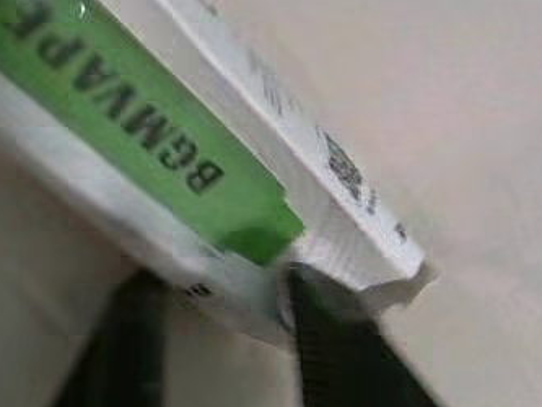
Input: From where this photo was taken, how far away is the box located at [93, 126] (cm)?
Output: 7.5 cm
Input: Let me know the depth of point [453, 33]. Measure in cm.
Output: 12.9 cm
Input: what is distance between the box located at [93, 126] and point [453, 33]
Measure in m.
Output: 0.079 m
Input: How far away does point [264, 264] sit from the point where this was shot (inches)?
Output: 3.9 in
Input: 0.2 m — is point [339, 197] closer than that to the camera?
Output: yes
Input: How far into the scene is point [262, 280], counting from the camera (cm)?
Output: 10.0 cm
